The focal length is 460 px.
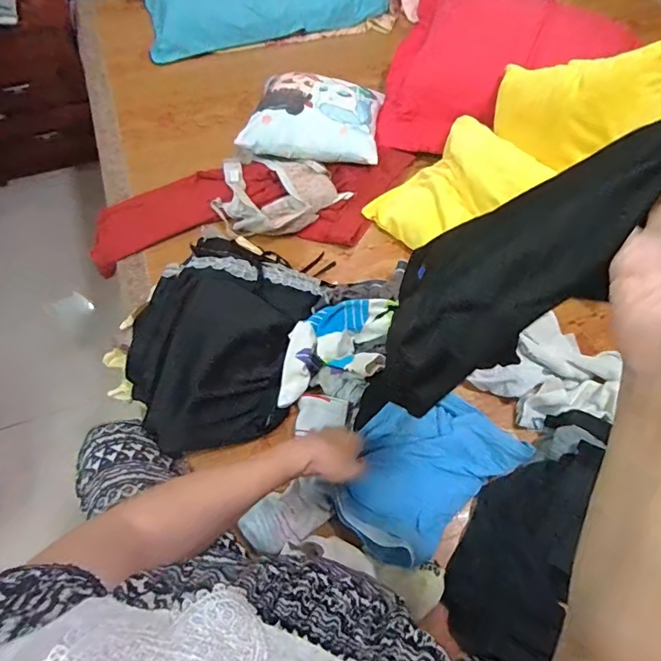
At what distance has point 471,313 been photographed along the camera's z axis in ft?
1.18

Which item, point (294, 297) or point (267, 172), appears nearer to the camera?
point (294, 297)

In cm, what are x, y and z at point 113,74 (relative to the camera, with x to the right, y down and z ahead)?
(-56.1, -66.1, 118.6)

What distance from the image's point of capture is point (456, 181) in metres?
0.90

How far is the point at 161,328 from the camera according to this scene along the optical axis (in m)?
0.73

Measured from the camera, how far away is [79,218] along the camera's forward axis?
5.222ft

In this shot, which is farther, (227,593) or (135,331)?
(135,331)

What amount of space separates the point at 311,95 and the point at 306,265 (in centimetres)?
39.2

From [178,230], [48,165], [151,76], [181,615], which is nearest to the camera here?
[181,615]

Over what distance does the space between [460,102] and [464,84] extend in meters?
0.04

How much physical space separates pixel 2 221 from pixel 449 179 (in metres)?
1.39

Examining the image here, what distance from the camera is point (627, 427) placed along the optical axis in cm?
31.3

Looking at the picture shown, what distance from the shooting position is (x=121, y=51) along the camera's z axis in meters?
1.26

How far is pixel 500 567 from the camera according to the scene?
637mm

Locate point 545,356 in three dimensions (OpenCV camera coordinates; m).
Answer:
(0.365, 0.044, 0.781)

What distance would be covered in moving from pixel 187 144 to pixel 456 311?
3.337 ft

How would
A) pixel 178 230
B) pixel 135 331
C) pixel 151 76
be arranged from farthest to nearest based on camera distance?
pixel 151 76, pixel 178 230, pixel 135 331

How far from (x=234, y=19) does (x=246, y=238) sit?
0.75m

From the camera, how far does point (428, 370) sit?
41.6cm

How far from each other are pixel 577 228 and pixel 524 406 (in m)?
0.50

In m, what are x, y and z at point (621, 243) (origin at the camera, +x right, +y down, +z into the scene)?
(0.190, -0.057, 0.300)

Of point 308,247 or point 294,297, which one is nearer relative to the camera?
point 294,297

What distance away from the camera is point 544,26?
3.191 ft
